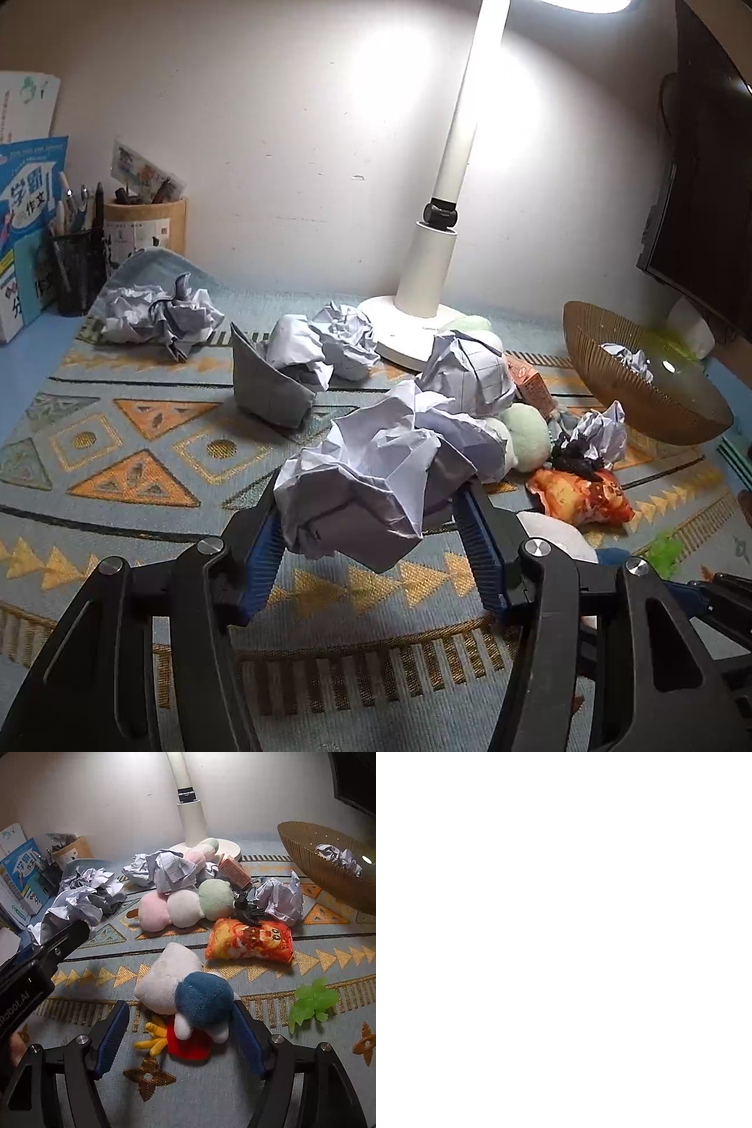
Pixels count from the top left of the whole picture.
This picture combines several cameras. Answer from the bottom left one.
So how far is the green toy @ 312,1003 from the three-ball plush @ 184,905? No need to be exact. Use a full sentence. The distance separating the green toy @ 312,1003 and the three-ball plush @ 184,905 is roughly 156 millimetres.
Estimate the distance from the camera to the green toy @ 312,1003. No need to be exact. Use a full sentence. The camera's distance to the green toy @ 312,1003 comes out to 107 millimetres.
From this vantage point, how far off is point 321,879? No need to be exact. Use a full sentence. Point 321,879 is at a depth of 168 millimetres.
